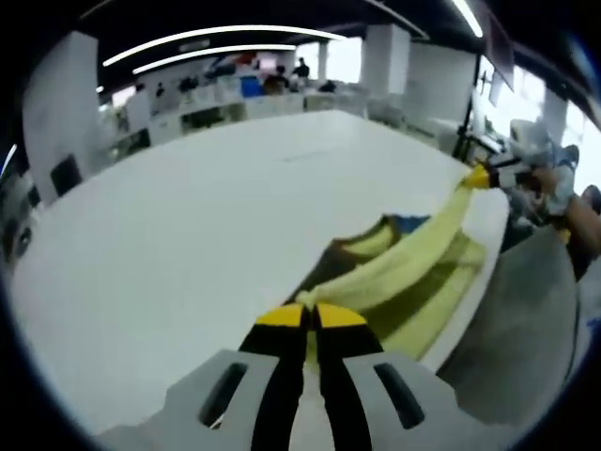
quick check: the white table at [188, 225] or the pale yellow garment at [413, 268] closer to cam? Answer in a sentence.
Of the two, the white table at [188, 225] and the pale yellow garment at [413, 268], the one nearest the camera is the pale yellow garment.
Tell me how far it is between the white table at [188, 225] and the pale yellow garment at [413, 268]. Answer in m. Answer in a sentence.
Measured point to point, the white table at [188, 225] and the pale yellow garment at [413, 268] are 0.371 m apart.
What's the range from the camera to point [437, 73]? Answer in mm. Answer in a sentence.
The distance between the lens and point [437, 73] is 2810 mm.
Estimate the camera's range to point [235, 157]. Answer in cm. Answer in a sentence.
The distance between the lens and point [235, 157] is 57.2 cm.
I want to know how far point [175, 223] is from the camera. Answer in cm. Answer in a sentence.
In camera coordinates, point [175, 223] has a depth of 33.5 cm.
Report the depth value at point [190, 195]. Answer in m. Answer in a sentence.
Seen from the camera, point [190, 195] lies at a depth of 0.408 m.
